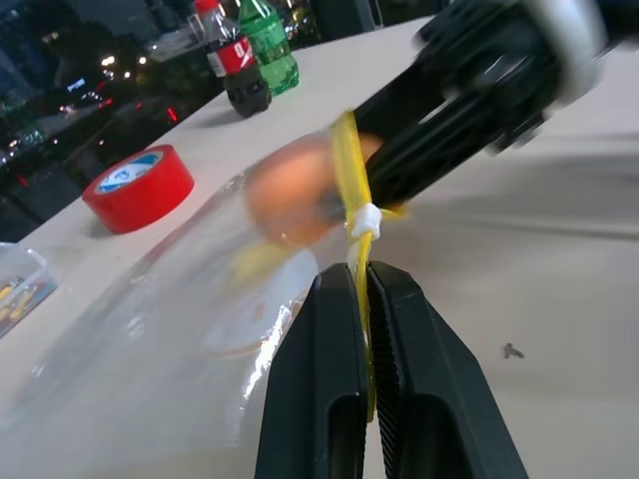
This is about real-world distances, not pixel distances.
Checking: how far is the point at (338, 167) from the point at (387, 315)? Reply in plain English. Roughly 7 cm in a straight line.
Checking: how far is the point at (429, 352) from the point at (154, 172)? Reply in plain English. Roughly 39 cm in a straight line.
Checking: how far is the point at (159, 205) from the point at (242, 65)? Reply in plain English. Roughly 22 cm in a straight line.
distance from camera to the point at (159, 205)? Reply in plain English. 40 cm from the camera.
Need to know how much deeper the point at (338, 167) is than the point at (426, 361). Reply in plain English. About 7 cm.
